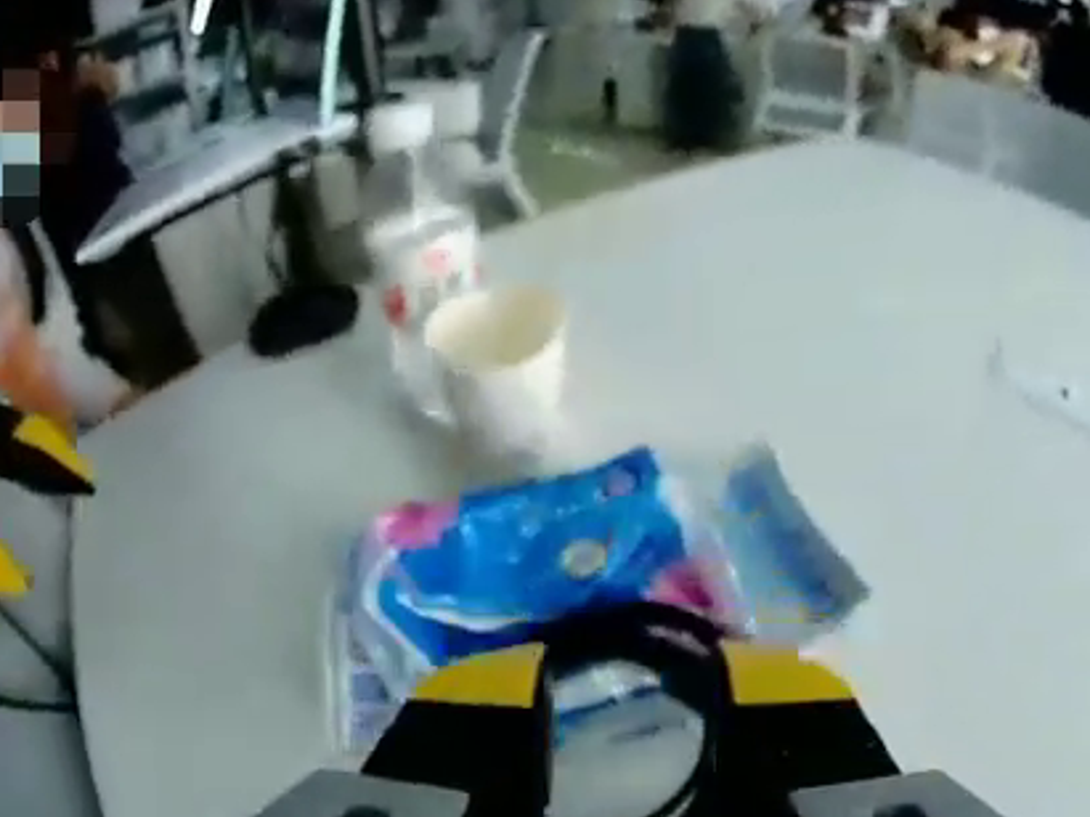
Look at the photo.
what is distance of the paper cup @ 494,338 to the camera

26.9 centimetres

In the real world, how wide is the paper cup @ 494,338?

5.1 centimetres

